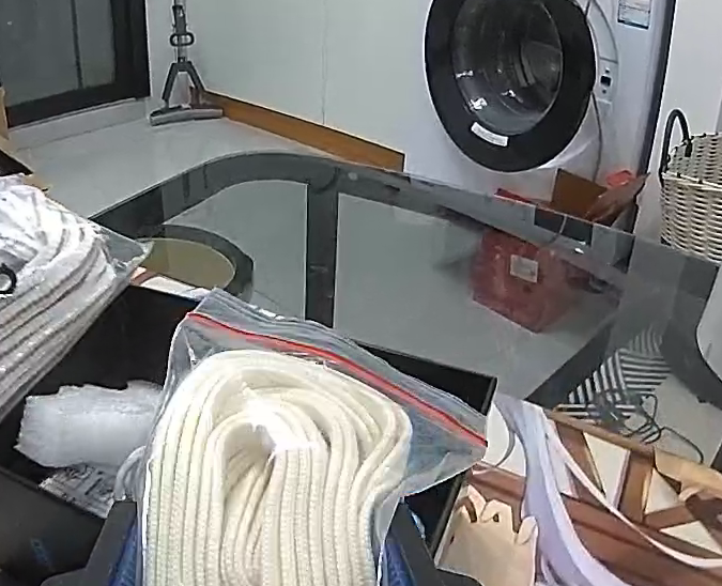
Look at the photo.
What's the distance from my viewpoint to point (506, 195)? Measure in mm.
1466 mm.
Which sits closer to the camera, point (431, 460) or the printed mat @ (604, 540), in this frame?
Point (431, 460), it seems.
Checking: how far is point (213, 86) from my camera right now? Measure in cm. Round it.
About 234 cm.
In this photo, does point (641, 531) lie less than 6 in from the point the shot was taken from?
no
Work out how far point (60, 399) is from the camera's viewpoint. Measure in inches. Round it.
Around 8 in.
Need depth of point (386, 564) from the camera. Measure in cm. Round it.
Roughly 10 cm.
